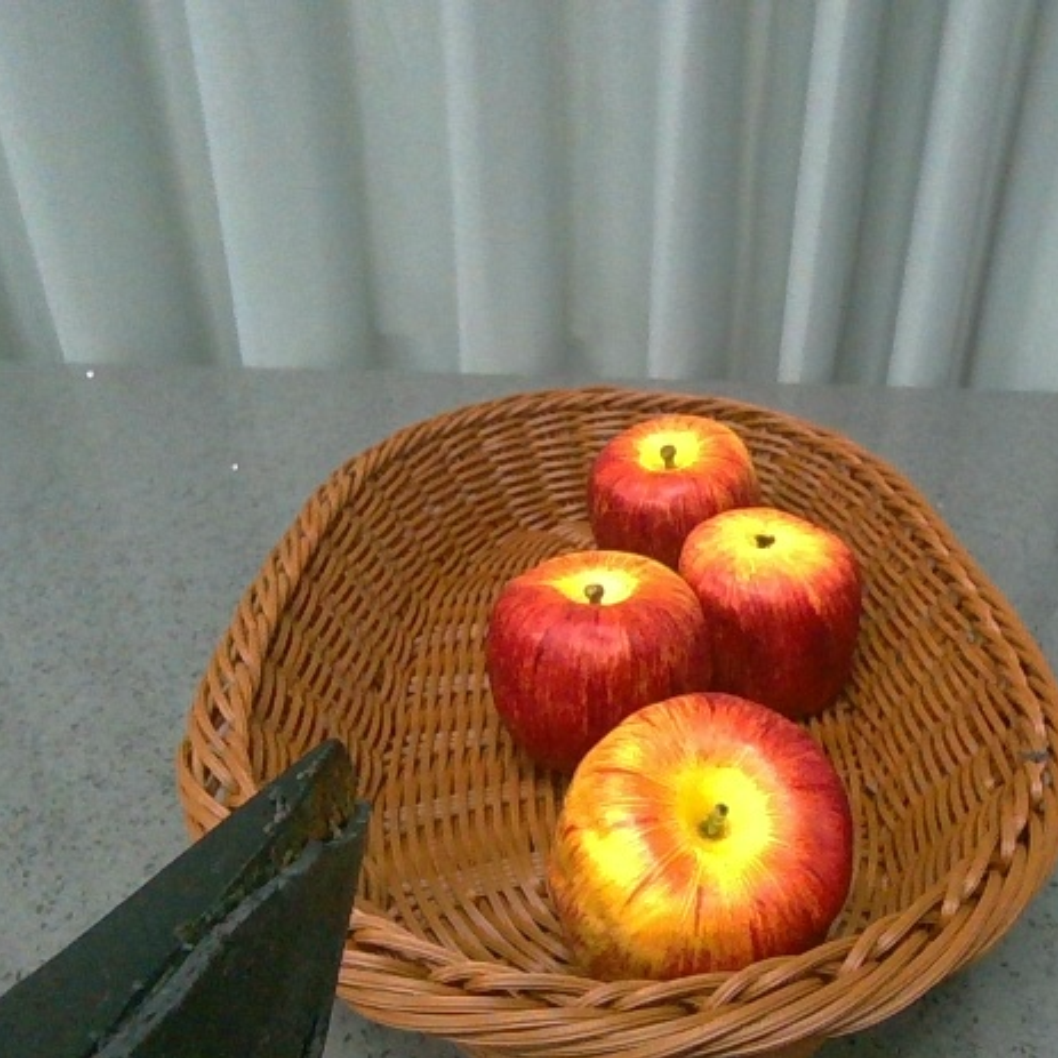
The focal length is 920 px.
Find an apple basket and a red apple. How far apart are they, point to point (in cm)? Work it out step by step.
Apple basket: pixel (353, 640), depth: about 32.3 cm
Red apple: pixel (672, 469), depth: about 35.5 cm
Gap across the image: about 13.1 cm
Depth gap = 35.5 - 32.3 = 3.2 cm
Straight-line distance = sqrt(gap across the image^2 + depth gap^2) = sqrt(13.1^2 + 3.2^2) = 13.5 cm
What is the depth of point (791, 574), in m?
0.301
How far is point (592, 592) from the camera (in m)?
0.276
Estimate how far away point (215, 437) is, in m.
0.560
